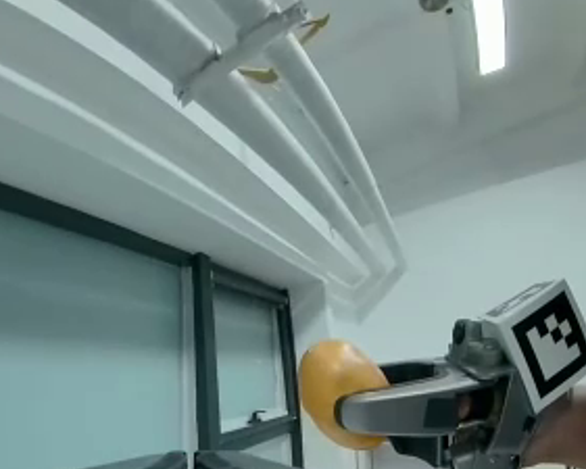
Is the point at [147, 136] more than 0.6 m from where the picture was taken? yes
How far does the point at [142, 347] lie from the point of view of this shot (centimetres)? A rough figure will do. 108 cm
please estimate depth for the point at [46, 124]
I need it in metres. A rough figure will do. 0.65 m
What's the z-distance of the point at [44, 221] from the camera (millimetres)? 853 mm
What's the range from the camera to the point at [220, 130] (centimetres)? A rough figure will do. 123 cm
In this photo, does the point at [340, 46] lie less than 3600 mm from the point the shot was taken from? yes
